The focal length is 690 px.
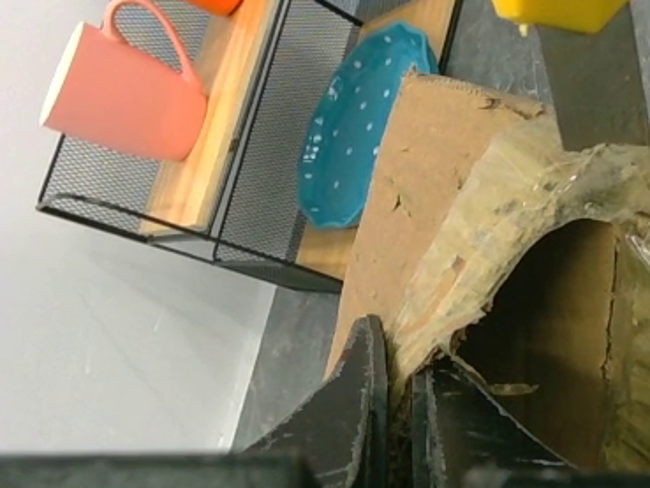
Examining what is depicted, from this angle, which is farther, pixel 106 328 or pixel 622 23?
pixel 106 328

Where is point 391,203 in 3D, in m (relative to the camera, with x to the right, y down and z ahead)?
(0.016, -0.010, 0.165)

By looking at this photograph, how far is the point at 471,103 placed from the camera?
13.8 cm

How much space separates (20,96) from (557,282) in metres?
0.657

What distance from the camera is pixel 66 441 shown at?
0.679 metres

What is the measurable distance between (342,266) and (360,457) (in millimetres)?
536

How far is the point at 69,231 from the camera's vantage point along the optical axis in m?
0.688

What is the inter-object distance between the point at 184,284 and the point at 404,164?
597mm

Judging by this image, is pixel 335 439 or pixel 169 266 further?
pixel 169 266

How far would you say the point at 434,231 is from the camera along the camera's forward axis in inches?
5.39

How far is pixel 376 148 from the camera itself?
0.609 metres

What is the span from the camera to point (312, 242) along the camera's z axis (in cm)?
67.9

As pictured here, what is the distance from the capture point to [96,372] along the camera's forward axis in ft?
2.276

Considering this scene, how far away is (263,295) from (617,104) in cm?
69.1

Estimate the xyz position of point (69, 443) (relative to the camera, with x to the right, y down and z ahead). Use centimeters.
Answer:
(-23.8, 18.7, 67.9)

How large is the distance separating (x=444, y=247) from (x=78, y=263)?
62.7cm

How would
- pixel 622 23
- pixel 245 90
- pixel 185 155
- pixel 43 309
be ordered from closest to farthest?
pixel 622 23 < pixel 245 90 < pixel 185 155 < pixel 43 309

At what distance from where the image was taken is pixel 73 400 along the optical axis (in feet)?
2.239

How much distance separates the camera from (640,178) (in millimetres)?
93

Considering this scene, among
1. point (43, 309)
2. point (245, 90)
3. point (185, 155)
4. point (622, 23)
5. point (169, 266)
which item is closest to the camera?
point (622, 23)

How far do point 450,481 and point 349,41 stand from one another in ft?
2.503

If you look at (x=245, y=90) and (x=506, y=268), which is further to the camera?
(x=245, y=90)

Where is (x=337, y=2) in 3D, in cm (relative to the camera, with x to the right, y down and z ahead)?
(1.6, -28.7, 82.6)
